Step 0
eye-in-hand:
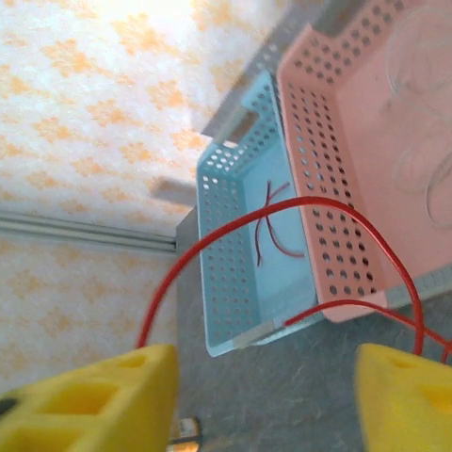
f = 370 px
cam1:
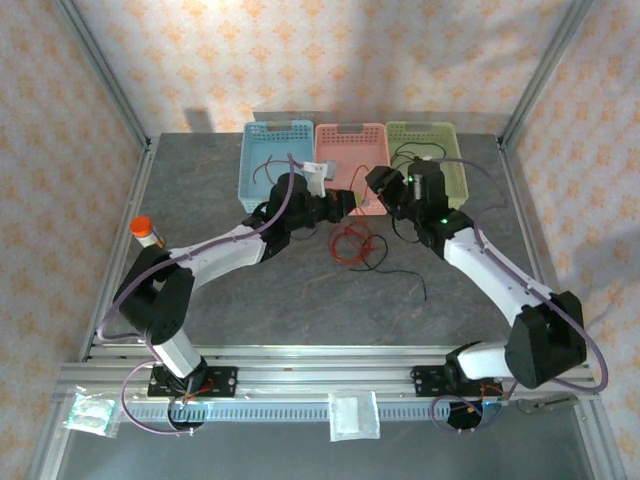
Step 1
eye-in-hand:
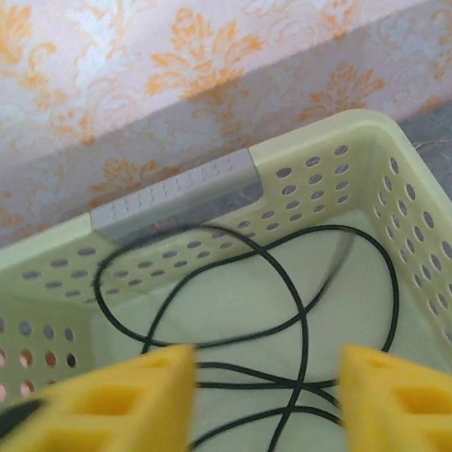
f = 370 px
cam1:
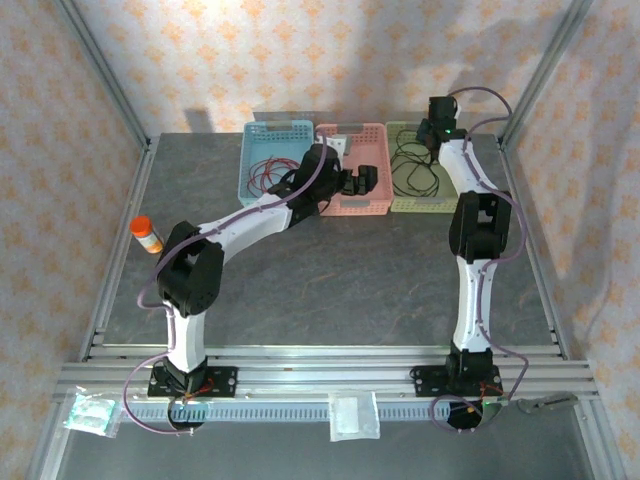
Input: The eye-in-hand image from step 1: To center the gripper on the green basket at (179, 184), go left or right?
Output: left
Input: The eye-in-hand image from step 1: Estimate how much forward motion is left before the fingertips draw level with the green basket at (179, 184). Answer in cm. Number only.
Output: 9.0
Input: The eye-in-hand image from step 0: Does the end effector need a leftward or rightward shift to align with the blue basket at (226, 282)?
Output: left
